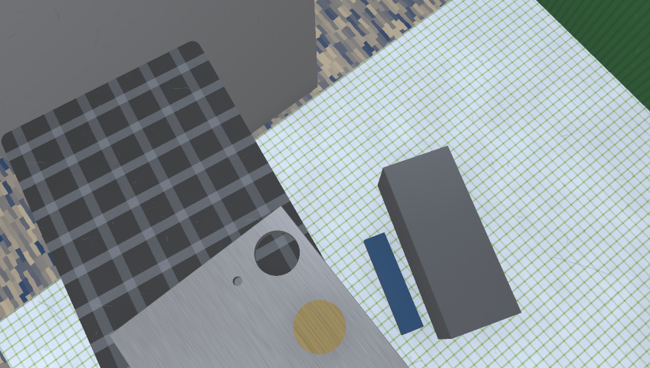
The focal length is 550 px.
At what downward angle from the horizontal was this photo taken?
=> 74 degrees
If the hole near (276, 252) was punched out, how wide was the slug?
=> 4 centimetres
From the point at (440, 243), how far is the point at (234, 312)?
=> 18 centimetres
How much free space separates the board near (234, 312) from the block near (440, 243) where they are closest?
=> 4 centimetres
